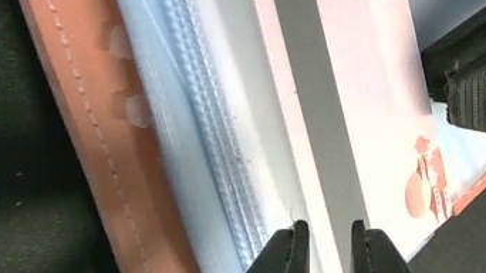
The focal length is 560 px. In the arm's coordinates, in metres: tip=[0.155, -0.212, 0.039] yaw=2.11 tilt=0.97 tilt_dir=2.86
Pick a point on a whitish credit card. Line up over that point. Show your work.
Whitish credit card: pixel (353, 60)
Where the gripper would land: (247, 242)
Gap right in the picture ≈ 0.029 m
Gap up in the picture ≈ 0.040 m
Picture right, in the arm's axes = (cos(yaw), sin(yaw)) = (cos(2.11), sin(2.11)) = (-0.513, 0.858)
Picture up, in the arm's axes = (-sin(yaw), cos(yaw)) = (-0.858, -0.513)
Move = gap right × picture right + gap up × picture up = 0.029 × (-0.513, 0.858) + 0.040 × (-0.858, -0.513) = (-0.049, 0.004) m
Goal = tip + move = (0.155, -0.212) + (-0.049, 0.004) = (0.106, -0.208) m
Length of the move = √((-0.049)² + 0.004²) = 0.049 m
Lined up to begin with (within 0.02 m)? 0.049 ≥ 0.02, so no
